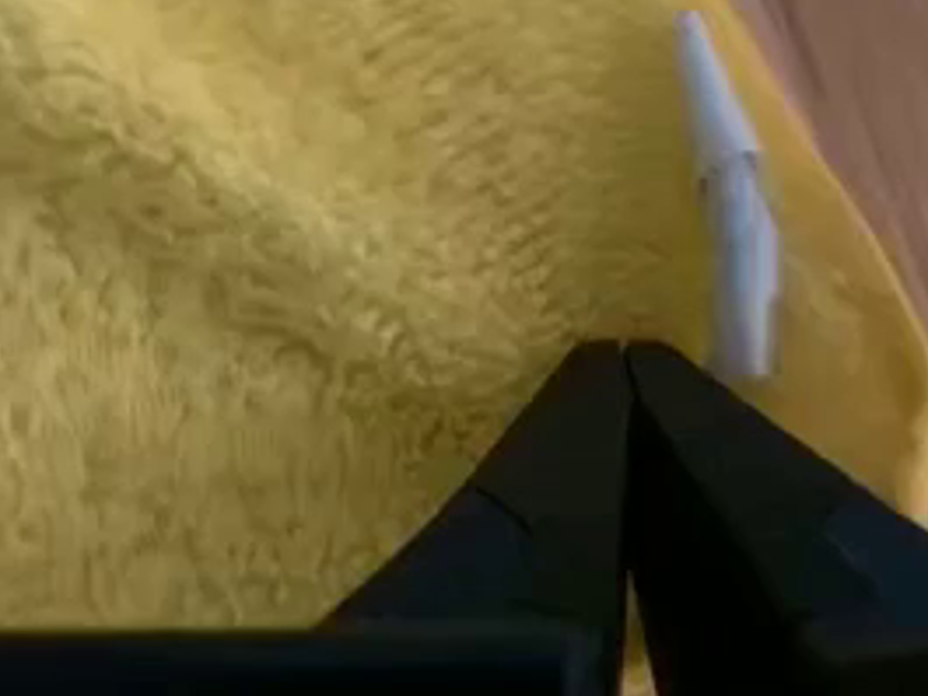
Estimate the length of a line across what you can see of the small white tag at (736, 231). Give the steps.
Real size ≈ 3.2 cm
Opposite edges: (717, 54), (752, 380)
Size in the image = √((752 - 717)² + (380 - 54)²) = 328 px
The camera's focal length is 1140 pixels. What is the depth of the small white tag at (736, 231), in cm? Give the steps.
Distance from the camera = focal length · real size / size in the image = 1140 · 3.2 / 328 = 11.1 cm
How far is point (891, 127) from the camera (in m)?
0.120
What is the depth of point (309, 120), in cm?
10.8
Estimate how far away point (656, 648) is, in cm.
9.0
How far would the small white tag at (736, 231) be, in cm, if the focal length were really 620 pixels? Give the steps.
Distance from the camera = focal length · real size / size in the image = 620 · 3.2 / 328 = 6.0 cm
